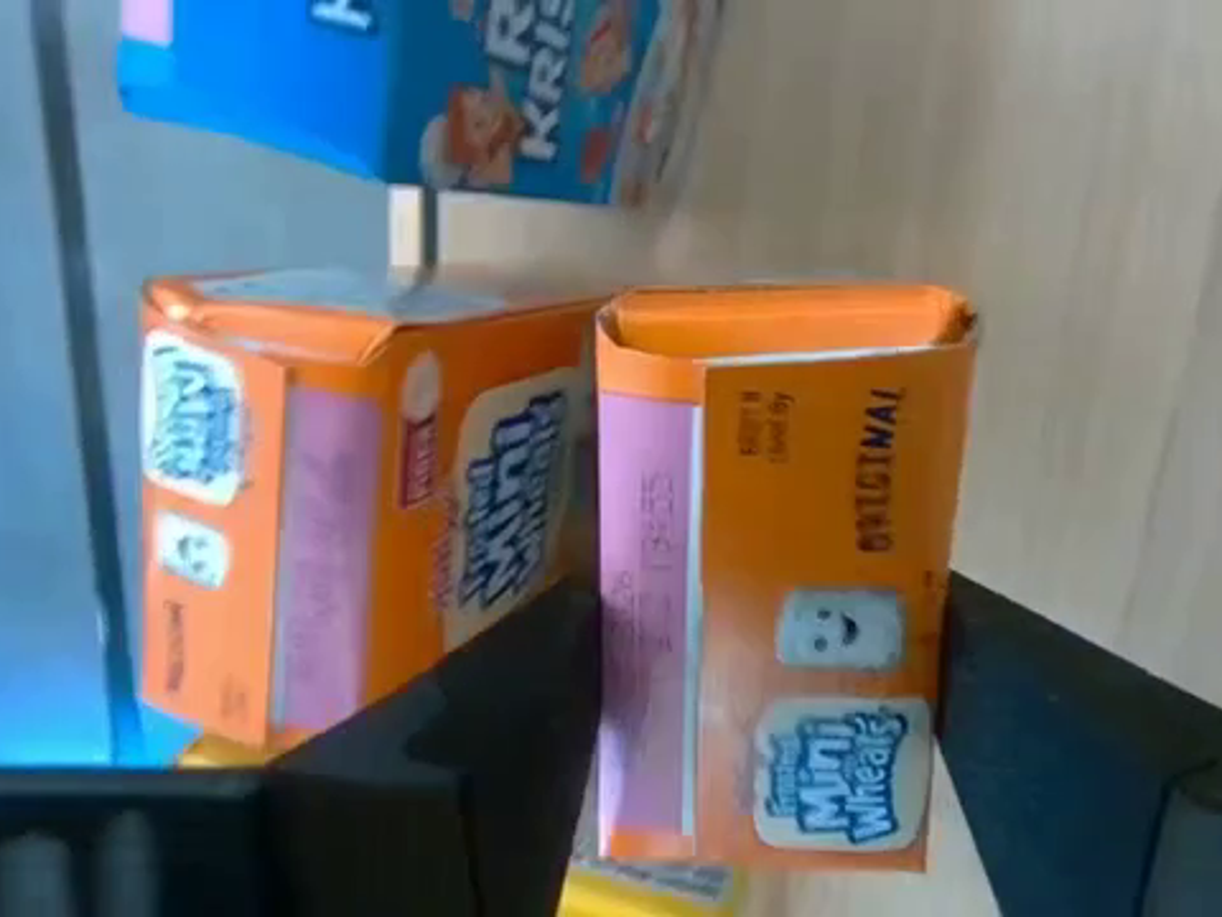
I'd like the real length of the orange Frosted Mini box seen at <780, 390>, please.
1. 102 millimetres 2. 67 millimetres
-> 2.
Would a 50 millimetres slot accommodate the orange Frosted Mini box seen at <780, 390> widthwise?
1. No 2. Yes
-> 2.
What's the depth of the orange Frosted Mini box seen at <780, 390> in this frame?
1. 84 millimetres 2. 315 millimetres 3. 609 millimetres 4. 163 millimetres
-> 1.
